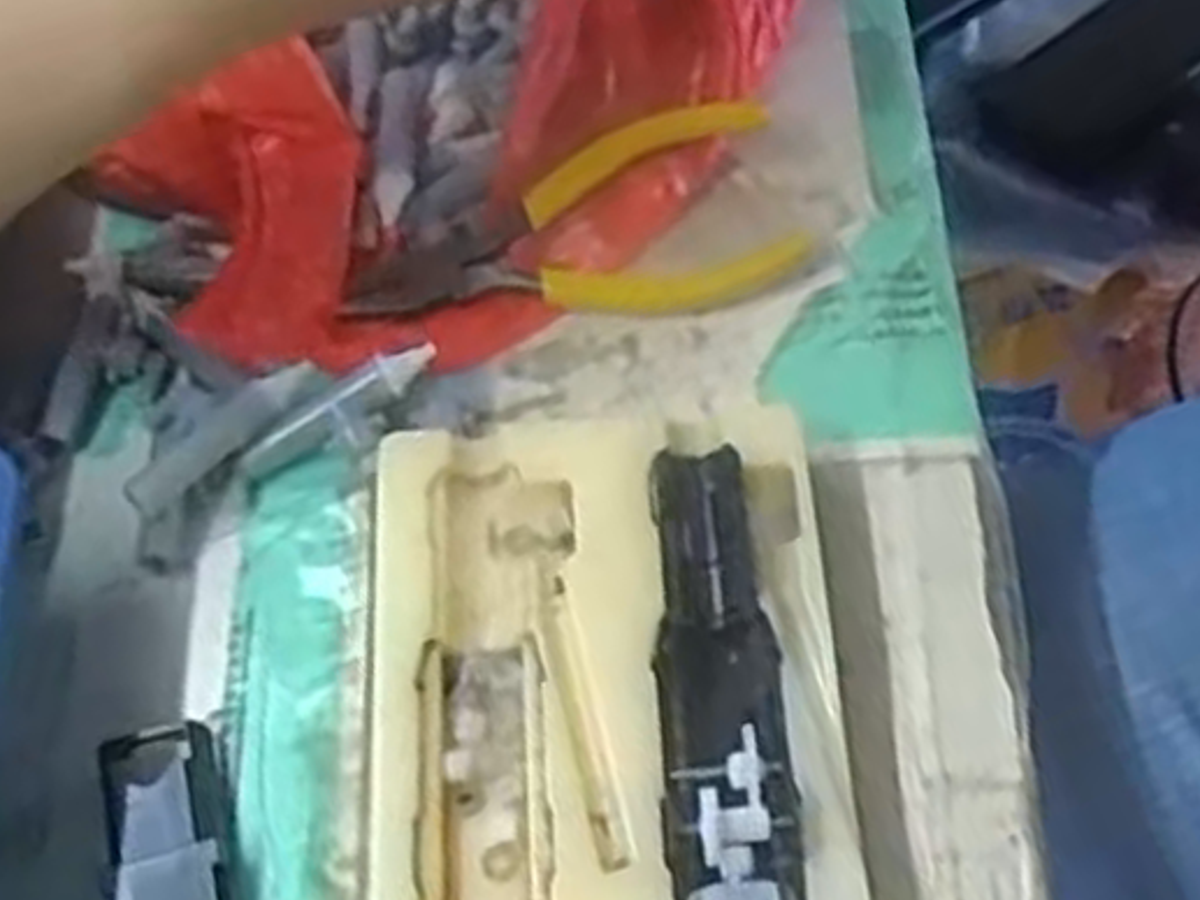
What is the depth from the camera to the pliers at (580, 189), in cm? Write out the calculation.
Edge pixels: (361, 297), (814, 240)
Real size across the line of sight ≈ 10.7 cm
Size in pixels = √((814 - 361)² + (297 - 240)²) = 457 px
Focal length ≈ 1610 px
Distance from the camera = focal length × real size / size in pixels = 1610 × 10.7 / 457 = 37.7 cm
